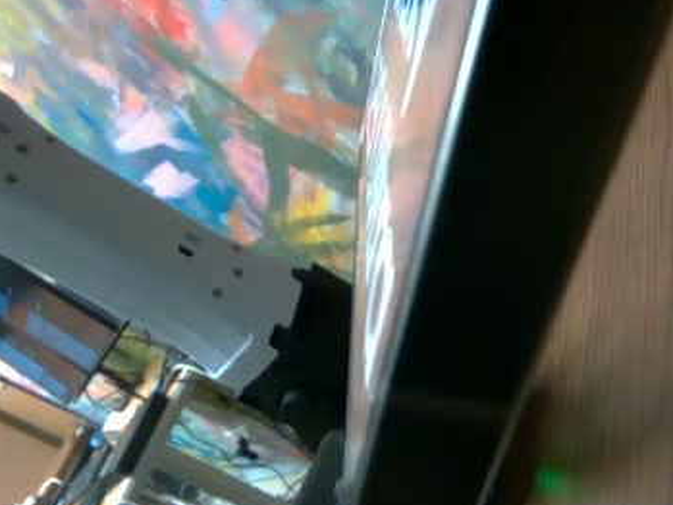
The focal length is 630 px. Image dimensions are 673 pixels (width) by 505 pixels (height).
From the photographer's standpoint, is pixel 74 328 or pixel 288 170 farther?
pixel 74 328

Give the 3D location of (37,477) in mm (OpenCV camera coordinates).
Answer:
(-1715, 1292, 3662)

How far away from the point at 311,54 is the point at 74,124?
23.70 inches

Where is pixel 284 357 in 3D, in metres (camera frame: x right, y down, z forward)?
(-0.027, 0.056, 0.335)

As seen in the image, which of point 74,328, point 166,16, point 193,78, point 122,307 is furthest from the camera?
point 74,328

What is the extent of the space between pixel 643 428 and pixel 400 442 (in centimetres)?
30.3

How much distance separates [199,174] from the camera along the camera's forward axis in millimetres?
1284

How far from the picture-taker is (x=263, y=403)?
342 mm

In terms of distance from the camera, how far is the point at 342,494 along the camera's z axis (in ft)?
0.24

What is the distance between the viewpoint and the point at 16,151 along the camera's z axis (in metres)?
0.32

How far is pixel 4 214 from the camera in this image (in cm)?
30.3

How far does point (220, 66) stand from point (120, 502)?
917 millimetres

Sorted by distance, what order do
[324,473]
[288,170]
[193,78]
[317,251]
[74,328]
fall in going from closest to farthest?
[324,473] → [193,78] → [288,170] → [317,251] → [74,328]

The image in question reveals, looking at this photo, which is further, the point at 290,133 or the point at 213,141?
the point at 213,141

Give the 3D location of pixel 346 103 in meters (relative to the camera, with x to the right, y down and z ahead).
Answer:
(0.017, -0.239, 0.999)

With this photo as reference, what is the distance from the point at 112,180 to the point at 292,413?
15.6 cm

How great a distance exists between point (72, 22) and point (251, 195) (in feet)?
1.46

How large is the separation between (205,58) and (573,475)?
0.88 meters

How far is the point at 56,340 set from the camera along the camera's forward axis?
1.93 metres

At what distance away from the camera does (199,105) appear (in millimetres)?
1118

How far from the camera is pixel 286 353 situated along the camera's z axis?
0.34 m

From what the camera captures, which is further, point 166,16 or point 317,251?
point 317,251

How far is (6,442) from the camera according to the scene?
12.120 ft
